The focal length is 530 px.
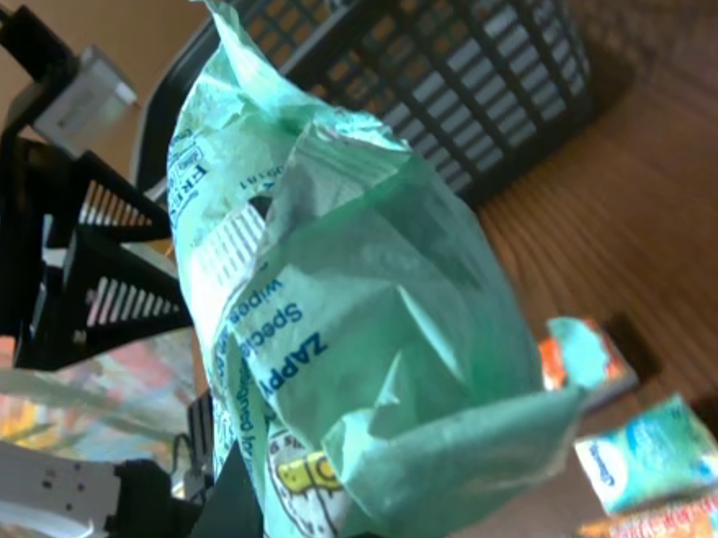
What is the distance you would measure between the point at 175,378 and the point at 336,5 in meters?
0.997

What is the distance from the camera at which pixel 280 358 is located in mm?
70

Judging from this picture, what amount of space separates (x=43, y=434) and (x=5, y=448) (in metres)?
0.901

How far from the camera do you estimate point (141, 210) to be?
1.035 ft

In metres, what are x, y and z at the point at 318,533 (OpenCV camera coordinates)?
(-0.005, 0.030, 0.060)

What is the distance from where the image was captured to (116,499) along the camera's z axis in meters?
0.458

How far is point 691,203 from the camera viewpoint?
441 millimetres

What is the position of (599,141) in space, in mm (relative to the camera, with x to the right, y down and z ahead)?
(221, -119, 524)

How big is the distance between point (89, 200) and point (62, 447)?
115.1 centimetres

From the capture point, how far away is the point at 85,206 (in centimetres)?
30.1

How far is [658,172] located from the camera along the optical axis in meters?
0.471

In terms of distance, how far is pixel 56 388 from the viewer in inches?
42.79

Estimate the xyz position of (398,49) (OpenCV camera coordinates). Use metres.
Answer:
(0.029, -0.170, 0.419)

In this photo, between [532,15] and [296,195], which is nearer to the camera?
[296,195]

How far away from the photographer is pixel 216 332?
2.98 inches

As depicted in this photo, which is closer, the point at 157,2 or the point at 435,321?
the point at 435,321

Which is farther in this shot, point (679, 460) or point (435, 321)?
point (679, 460)

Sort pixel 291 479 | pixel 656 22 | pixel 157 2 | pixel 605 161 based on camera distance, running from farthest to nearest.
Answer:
pixel 157 2
pixel 656 22
pixel 605 161
pixel 291 479

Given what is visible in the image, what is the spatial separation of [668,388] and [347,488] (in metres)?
0.388

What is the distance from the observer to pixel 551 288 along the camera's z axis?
480 millimetres

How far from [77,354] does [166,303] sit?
45 millimetres

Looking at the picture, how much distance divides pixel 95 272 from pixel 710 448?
35.1 centimetres

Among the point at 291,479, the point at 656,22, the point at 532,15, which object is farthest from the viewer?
the point at 656,22
